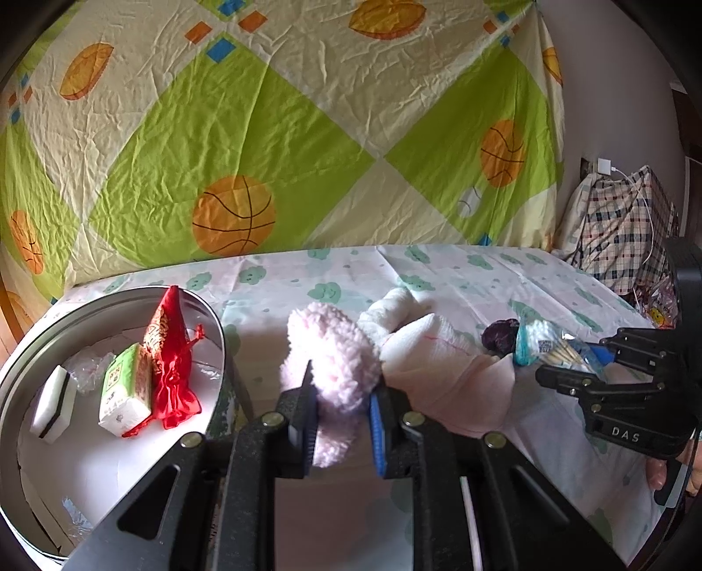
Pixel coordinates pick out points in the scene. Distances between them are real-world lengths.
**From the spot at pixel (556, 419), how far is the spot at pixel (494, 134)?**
About 52.8 cm.

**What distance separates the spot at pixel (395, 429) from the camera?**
7.4 cm, roughly.

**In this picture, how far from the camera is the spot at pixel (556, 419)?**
The depth is 15.6 cm.

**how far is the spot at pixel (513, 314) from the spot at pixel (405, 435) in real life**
Straight line: 30.2 cm.

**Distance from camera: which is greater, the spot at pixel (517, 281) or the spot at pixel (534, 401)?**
I'd go with the spot at pixel (517, 281).

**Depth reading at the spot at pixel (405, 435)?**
Roughly 7.4 cm from the viewpoint.

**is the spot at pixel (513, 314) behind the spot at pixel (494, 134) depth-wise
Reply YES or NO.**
NO

